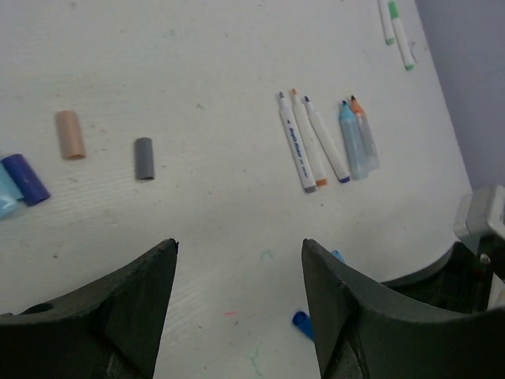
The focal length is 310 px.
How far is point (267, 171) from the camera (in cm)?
30.5
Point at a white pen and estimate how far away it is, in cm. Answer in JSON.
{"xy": [339, 166], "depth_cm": 36.2}
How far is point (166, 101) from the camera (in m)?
0.252
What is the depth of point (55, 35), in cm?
21.0
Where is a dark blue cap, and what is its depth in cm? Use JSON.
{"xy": [30, 185], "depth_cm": 17.8}
